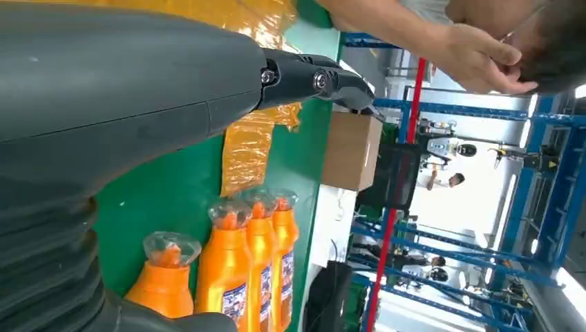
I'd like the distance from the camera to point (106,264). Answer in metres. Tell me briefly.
From where the picture was taken, point (106,264) is about 0.309 m away.
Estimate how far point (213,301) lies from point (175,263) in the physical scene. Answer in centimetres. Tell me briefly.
Measured point to point, point (175,263) and point (213,301) are 10.6 cm apart.
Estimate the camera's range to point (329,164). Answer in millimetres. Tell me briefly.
Along the camera's viewing axis, point (329,164) is 849 mm out.
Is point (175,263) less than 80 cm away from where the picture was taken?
Yes.
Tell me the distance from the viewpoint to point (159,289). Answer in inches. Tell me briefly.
Along the camera's viewing axis, point (159,289) is 13.1 in out.
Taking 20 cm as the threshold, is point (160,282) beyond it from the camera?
Yes.
